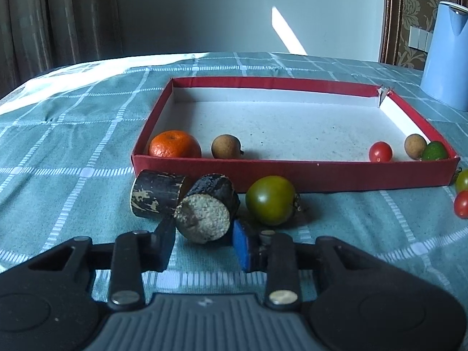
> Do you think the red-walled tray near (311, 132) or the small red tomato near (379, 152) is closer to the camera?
The small red tomato
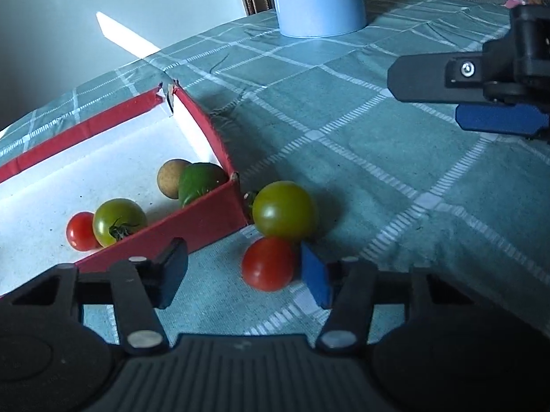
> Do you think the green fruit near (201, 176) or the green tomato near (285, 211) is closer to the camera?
The green tomato
